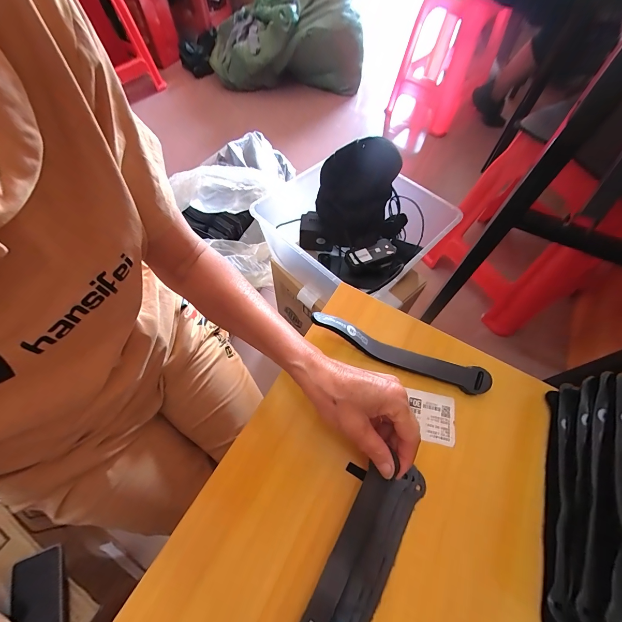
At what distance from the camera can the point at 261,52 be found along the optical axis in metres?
1.481

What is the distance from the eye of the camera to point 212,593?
225mm

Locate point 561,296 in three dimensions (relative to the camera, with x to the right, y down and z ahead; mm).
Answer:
(679, -40, 786)

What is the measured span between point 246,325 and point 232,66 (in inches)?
72.96

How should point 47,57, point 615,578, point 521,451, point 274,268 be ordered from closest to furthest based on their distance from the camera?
point 47,57, point 615,578, point 521,451, point 274,268

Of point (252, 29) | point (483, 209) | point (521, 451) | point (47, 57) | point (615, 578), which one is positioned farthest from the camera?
point (252, 29)

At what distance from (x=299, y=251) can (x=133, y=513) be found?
0.445 metres

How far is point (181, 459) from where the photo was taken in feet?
1.413

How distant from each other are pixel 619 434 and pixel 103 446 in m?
0.534

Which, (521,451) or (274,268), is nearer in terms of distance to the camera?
(521,451)

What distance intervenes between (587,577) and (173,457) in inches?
17.98

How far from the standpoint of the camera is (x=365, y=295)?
37.1 cm

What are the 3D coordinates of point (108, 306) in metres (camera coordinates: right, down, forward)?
(-0.173, -0.004, 0.248)

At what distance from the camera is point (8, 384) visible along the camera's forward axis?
212 millimetres

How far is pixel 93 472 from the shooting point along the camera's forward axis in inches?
14.23

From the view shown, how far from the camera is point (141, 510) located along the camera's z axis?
389 millimetres

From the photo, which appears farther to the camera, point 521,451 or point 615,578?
point 521,451

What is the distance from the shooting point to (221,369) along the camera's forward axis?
441 mm

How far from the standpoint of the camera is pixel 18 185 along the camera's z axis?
14.8 cm

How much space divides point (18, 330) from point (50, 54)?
6.48 inches

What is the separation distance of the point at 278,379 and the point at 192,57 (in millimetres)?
2204

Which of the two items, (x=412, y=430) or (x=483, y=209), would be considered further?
(x=483, y=209)

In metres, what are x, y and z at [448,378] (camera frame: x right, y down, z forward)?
(0.144, 0.071, 0.304)
